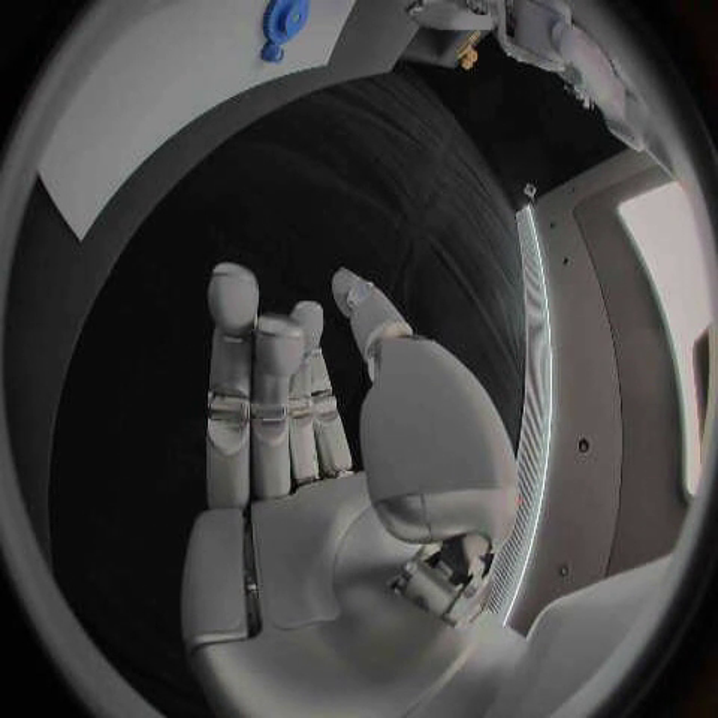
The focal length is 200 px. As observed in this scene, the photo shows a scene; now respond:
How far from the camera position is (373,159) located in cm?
79.3

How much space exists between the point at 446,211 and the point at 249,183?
1.057 metres

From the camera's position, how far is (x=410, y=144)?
3.109 ft

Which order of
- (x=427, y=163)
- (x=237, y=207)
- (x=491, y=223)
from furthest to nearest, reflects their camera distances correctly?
(x=491, y=223)
(x=427, y=163)
(x=237, y=207)

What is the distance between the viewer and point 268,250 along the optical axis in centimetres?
55.8

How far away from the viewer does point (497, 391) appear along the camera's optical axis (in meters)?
1.104

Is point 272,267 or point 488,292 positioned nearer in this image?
point 272,267

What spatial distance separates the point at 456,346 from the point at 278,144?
42.03 inches

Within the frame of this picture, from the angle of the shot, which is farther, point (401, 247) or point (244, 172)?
point (401, 247)

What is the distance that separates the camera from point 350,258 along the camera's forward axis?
695 millimetres

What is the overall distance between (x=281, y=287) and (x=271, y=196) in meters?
0.274

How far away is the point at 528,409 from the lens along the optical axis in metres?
1.289

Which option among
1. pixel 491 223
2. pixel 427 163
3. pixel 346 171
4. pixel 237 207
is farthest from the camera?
pixel 491 223

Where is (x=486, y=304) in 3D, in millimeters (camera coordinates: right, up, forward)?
(861, 281, 1119)

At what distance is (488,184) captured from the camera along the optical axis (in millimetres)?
1470

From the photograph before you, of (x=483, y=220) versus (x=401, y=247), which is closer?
(x=401, y=247)

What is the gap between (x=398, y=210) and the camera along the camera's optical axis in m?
0.830

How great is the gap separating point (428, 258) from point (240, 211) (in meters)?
0.809

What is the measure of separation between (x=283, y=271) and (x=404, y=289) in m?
0.480

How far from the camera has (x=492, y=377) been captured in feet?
3.556

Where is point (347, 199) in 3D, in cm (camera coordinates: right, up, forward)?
(-2.1, 50.6, 71.0)

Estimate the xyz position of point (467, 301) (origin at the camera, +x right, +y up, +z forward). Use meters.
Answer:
(0.639, 0.257, 1.010)

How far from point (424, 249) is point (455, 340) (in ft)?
1.275
